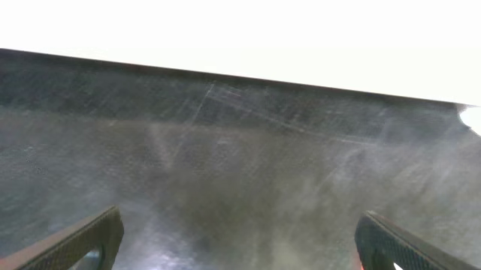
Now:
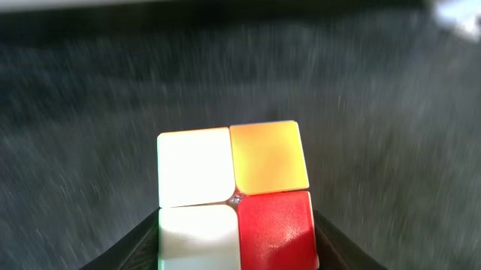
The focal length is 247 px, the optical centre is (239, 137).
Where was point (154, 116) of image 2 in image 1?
[306, 131]
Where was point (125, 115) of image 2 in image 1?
[291, 126]
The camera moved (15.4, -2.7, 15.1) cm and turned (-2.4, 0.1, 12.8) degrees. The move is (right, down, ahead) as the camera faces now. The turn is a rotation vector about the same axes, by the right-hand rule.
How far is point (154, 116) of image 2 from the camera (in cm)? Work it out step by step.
Same point in image 1: (306, 131)
Lens distortion: small
Without the rotation = (306, 131) rotated by (2.4, -0.1, -12.8) degrees = (302, 106)
Disparity in x = 302 - 154 = 148 px
Pixels from centre = 302 - 239 = 63 px
Depth = (focal length · move right - pixels from centre · move ahead) / disparity = (247 · 15.4 - 63 · 15.1) / 148 = (3803.8 - 951.3) / 148 = 2852.5 / 148 = 19.3 cm
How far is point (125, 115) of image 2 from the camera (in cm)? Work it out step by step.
Same point in image 1: (291, 126)
Lens distortion: small
Without the rotation = (291, 126) rotated by (2.4, -0.1, -12.8) degrees = (286, 104)
Disparity in x = 286 - 125 = 161 px
Pixels from centre = 286 - 239 = 47 px
Depth = (focal length · move right - pixels from centre · move ahead) / disparity = (247 · 15.4 - 47 · 15.1) / 161 = (3803.8 - 709.7) / 161 = 3094.1 / 161 = 19.2 cm
